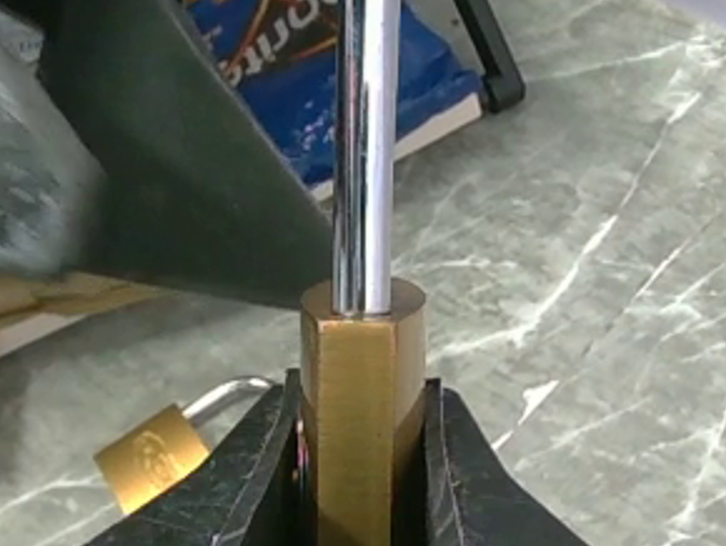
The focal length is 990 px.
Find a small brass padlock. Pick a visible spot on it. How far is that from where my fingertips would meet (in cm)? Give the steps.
Where the fingertips would meet: at (363, 410), depth ~ 14.9 cm
Small brass padlock: at (156, 454), depth ~ 49.6 cm
Forward = object depth - fingertip depth = 49.6 - 14.9 = 34.7 cm
Right of the fingertips ~ -11.7 cm
Down from the fingertips ~ 6.5 cm
Straight-line distance = sqrt(forward**2 + right**2 + down**2) = sqrt(34.7**2 + (-11.7)**2 + 6.5**2) = 37.2 cm
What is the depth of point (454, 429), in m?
0.120
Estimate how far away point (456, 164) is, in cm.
60.2
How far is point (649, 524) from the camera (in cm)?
45.8
